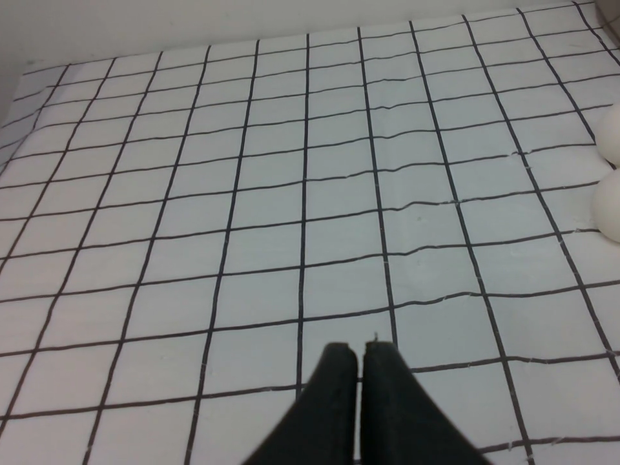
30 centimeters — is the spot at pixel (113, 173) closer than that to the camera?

nope

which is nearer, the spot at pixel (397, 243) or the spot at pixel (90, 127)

spot at pixel (397, 243)

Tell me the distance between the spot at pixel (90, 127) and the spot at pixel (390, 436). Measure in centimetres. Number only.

43.0

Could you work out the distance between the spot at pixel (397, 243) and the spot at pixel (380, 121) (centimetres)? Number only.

12.2

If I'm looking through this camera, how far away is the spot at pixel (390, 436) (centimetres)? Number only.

7.9

